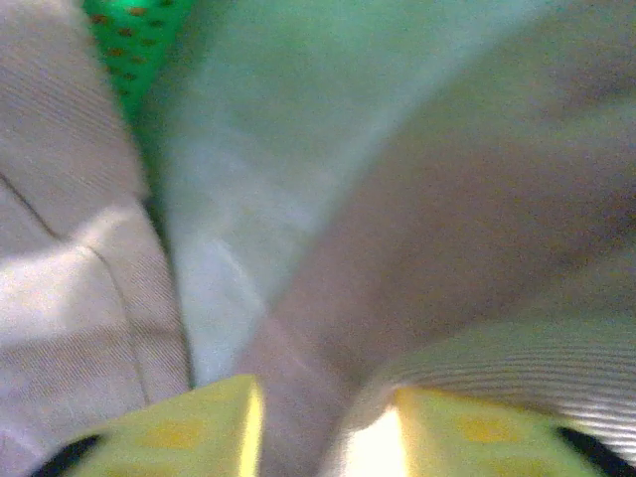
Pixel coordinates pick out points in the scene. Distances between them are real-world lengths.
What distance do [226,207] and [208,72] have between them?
52mm

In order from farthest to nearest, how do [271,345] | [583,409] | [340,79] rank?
[271,345] > [340,79] > [583,409]

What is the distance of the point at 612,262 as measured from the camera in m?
0.103

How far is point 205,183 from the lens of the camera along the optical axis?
6.34 inches

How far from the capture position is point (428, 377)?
8.7 centimetres

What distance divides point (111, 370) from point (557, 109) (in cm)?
21.5

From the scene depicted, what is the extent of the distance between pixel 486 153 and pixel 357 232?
4.8 centimetres

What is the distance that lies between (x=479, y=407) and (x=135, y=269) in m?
0.160

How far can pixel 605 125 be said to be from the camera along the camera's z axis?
99 mm

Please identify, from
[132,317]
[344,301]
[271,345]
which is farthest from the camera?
[132,317]

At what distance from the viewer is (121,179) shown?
0.535 ft

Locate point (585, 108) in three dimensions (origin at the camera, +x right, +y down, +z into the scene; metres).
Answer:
(0.069, -0.034, 0.100)

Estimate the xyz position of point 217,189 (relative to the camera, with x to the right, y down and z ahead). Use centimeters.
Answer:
(-4.3, -2.0, 15.9)

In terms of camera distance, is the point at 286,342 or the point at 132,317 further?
the point at 132,317

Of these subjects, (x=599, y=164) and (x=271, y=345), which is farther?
(x=271, y=345)

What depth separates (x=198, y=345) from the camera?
0.621 ft

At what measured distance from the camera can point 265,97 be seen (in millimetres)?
139

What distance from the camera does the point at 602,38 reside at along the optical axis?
3.72 inches

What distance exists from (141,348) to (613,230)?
20.0cm

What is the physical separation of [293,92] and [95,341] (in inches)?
6.06

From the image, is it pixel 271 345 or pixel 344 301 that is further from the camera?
pixel 271 345

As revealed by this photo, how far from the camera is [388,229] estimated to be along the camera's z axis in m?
0.131

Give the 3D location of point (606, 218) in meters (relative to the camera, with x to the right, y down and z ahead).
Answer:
(0.077, -0.006, 0.104)
